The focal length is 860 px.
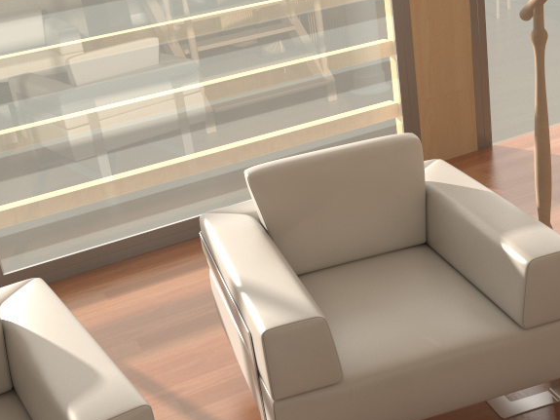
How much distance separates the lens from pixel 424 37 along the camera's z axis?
4.40m

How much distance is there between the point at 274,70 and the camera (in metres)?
4.10

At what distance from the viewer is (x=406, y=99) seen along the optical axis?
4459mm

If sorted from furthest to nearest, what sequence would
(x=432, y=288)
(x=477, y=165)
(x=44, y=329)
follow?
(x=477, y=165)
(x=432, y=288)
(x=44, y=329)

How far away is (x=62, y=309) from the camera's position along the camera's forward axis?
2338 mm

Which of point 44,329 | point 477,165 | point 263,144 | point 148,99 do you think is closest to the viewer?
point 44,329

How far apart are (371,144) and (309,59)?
151 cm

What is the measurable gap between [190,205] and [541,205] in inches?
73.1

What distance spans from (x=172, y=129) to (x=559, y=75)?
7.52 ft

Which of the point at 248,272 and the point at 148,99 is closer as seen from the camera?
the point at 248,272

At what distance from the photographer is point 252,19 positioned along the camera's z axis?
3.99m

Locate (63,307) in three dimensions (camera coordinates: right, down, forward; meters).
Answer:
(-0.58, 0.26, 2.35)

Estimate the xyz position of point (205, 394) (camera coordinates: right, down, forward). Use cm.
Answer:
(-25, 62, 290)

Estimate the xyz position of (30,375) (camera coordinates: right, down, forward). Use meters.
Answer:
(-0.60, 0.40, 2.10)

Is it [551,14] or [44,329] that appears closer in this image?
[44,329]

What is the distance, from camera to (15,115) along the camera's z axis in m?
3.67

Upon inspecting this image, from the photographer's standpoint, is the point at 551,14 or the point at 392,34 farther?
the point at 551,14

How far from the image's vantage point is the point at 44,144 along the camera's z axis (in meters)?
3.75

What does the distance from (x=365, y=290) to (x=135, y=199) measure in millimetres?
1734

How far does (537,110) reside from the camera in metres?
2.65

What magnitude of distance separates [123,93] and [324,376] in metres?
2.08

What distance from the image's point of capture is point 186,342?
128 inches

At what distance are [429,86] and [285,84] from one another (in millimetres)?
826
